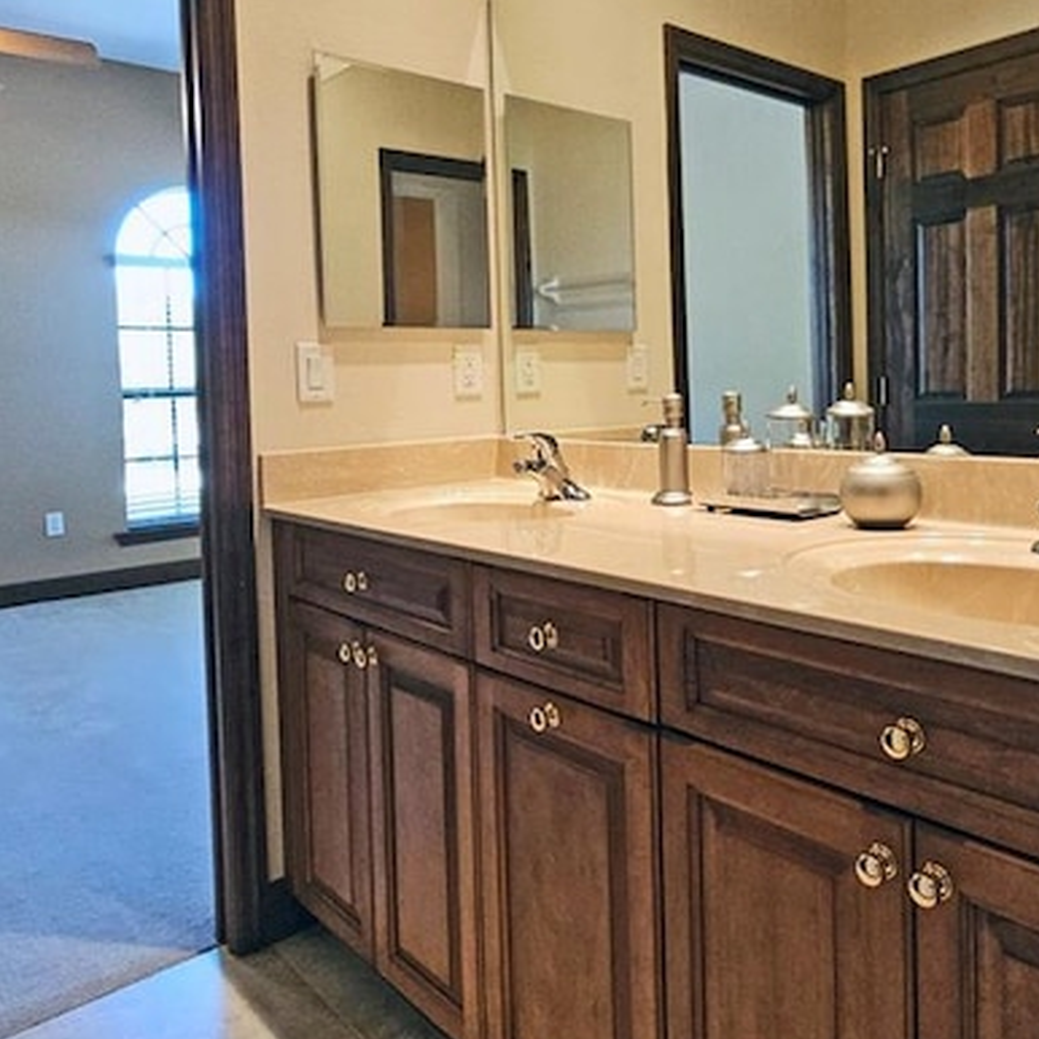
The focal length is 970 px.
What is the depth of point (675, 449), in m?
1.817
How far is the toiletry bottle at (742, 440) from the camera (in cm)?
170.4
